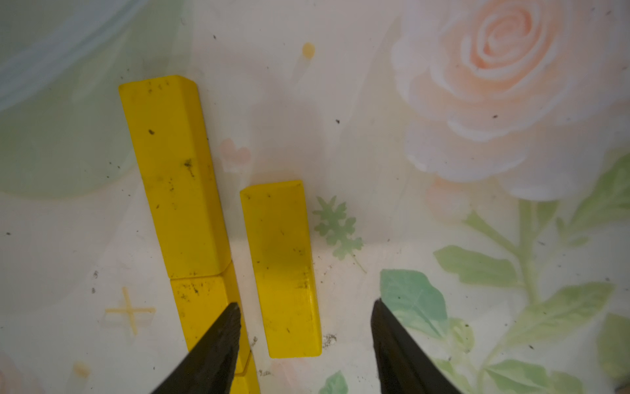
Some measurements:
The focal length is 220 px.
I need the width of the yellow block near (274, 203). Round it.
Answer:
3 cm.
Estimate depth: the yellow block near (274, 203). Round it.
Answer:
11 cm.
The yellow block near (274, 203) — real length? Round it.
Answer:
9 cm.
